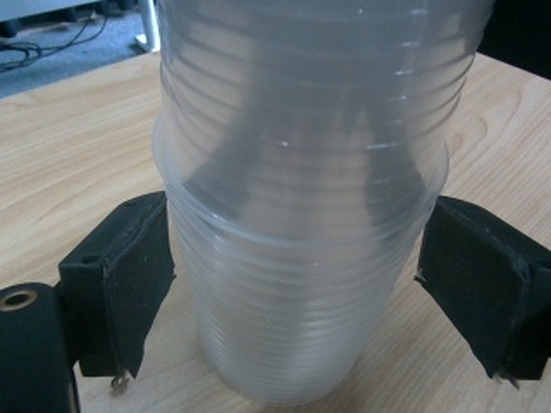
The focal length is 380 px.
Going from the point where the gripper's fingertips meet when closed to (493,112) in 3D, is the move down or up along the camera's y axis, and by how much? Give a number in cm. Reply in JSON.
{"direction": "up", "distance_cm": 8.1}

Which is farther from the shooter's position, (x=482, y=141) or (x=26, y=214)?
(x=482, y=141)

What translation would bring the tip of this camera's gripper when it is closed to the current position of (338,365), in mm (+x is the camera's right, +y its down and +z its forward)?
(17, 48, 18)

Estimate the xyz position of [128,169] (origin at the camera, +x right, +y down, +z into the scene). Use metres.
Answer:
(-0.093, -0.023, 0.232)

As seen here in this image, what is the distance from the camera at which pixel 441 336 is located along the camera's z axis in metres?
0.17

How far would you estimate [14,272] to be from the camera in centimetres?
17.7

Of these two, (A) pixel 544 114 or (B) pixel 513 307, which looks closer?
(B) pixel 513 307

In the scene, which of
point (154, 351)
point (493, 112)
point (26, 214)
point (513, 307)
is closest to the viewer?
point (513, 307)

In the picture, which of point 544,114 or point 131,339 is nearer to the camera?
point 131,339

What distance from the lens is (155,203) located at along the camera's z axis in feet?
0.30

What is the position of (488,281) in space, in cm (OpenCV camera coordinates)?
(4.4, 1.6, 8.0)

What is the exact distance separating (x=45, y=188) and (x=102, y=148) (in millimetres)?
45

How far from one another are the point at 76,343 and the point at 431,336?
148 mm

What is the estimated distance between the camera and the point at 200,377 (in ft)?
0.49

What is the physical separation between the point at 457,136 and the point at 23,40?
199.7 cm

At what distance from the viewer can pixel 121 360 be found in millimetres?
71

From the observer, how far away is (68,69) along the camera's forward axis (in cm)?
149.2

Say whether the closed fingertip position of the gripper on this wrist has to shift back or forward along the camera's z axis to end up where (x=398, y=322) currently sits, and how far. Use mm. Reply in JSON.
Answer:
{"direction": "forward", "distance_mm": 57}

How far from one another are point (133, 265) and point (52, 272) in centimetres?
13.2

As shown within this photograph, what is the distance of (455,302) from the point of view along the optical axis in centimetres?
9.1

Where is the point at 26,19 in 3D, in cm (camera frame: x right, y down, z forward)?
(-116.6, -87.5, 169.4)

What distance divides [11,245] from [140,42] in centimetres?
170.2

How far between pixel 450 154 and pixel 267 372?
0.20m

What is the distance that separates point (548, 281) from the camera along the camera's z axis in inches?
2.71

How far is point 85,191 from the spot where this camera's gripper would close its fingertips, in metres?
0.16

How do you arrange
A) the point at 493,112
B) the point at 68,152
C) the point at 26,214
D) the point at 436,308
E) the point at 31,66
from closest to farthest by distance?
the point at 436,308 → the point at 26,214 → the point at 68,152 → the point at 493,112 → the point at 31,66

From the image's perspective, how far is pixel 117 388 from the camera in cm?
14.4
